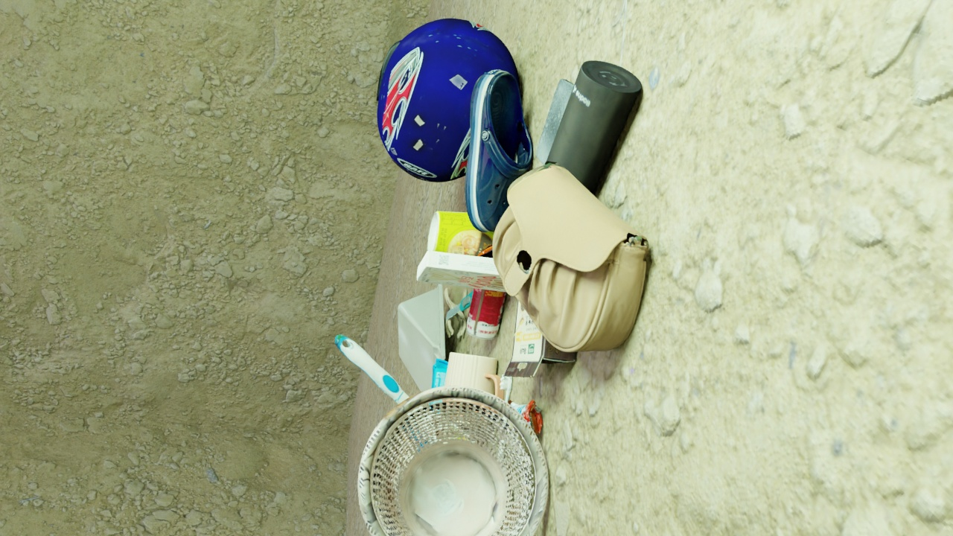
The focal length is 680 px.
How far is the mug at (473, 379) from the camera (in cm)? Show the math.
Edges: (444, 385), (503, 394)
Real size ≈ 9.5 cm
Size in the image = √((503 − 444)² + (394 − 385)²) = 60 px
Depth = focal length × real size / size in the image = 680 × 9.5 / 60 = 107.7 cm
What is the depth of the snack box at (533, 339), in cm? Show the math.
Edges: (511, 355), (577, 355)
Real size ≈ 8.1 cm
Size in the image = 577 − 511 = 66 px
Depth = focal length × real size / size in the image = 680 × 8.1 / 66 = 83.5 cm
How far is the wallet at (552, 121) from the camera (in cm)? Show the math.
Edges: (567, 80), (538, 161)
Real size ≈ 11.7 cm
Size in the image = √((567 − 538)² + (161 − 80)²) = 86 px
Depth = focal length × real size / size in the image = 680 × 11.7 / 86 = 92.5 cm
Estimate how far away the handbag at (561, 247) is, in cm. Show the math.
Edges: (564, 167), (564, 351)
Real size ≈ 19.2 cm
Size in the image = 351 − 167 = 184 px
Depth = focal length × real size / size in the image = 680 × 19.2 / 184 = 71.0 cm
